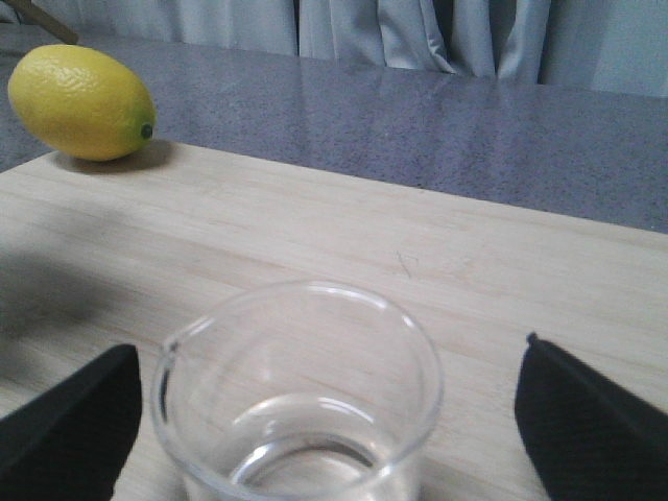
Measured left/right from the fingertips, the lemon sits 13.6 centimetres to the left.
To point straight at the lemon, the robot's hand shifts in its camera picture up.
